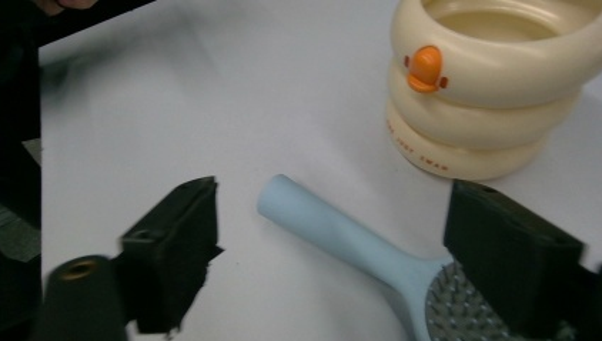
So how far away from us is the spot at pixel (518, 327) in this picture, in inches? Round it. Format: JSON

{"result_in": 3}

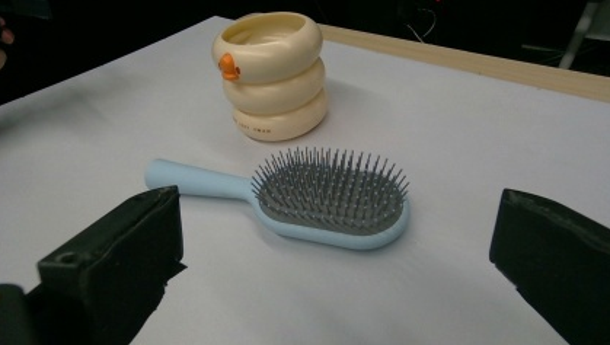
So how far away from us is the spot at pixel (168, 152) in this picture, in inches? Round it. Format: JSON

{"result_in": 13}

